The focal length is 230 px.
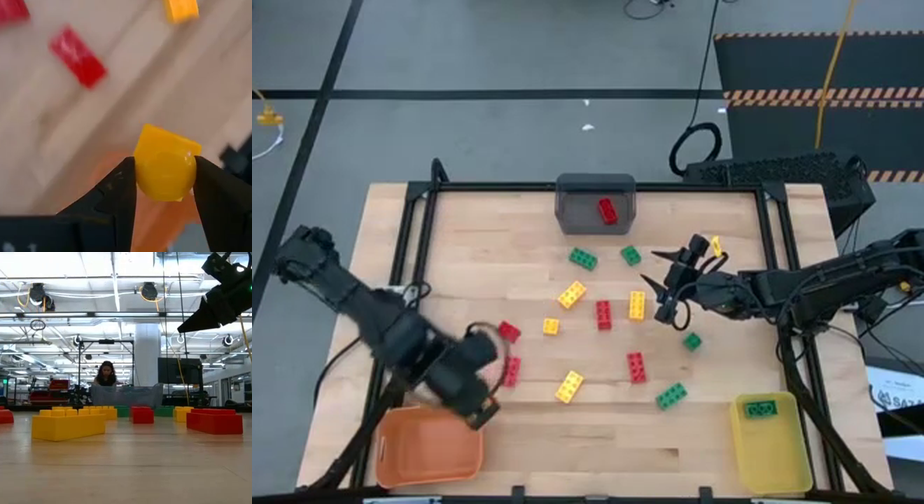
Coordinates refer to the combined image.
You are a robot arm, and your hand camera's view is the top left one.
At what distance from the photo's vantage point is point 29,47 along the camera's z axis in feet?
0.83

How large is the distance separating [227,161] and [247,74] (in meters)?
0.13

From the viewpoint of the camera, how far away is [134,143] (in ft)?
1.00

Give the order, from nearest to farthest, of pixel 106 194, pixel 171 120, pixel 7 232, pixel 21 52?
pixel 7 232 → pixel 106 194 → pixel 21 52 → pixel 171 120

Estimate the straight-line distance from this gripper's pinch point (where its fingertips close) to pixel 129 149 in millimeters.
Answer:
198

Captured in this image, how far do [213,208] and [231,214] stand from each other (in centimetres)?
1.4

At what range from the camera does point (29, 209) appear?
0.30 m

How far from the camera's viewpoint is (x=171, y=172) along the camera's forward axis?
0.307ft

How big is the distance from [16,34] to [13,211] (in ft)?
0.69

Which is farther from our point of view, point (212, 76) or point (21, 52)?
point (212, 76)

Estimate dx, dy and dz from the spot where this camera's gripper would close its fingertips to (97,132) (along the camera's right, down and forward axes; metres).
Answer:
(-0.053, -0.012, 0.183)

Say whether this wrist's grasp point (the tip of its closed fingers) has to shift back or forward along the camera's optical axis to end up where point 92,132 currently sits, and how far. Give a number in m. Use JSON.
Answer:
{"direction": "forward", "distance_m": 0.181}

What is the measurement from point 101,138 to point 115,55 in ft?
0.34

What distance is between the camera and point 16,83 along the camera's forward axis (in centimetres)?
25.8

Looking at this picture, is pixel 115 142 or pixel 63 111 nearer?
pixel 63 111

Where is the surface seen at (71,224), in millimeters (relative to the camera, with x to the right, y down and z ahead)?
(-8, 15, 35)

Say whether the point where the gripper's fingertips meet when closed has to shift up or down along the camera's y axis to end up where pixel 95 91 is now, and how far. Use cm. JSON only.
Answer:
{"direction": "up", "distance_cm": 6.2}

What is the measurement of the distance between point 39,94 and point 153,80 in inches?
5.40

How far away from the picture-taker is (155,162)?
9.4 centimetres

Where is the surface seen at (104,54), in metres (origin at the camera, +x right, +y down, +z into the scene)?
(-0.025, -0.085, 0.270)

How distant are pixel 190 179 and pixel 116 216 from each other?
43 millimetres

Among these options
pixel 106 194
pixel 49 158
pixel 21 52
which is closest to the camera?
pixel 106 194

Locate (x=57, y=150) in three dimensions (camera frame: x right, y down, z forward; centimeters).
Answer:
(-8.4, 3.0, 28.6)

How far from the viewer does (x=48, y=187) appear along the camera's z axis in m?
0.29

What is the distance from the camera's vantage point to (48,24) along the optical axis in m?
0.25

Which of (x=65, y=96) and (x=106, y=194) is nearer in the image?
(x=106, y=194)

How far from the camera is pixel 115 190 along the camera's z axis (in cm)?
7.0
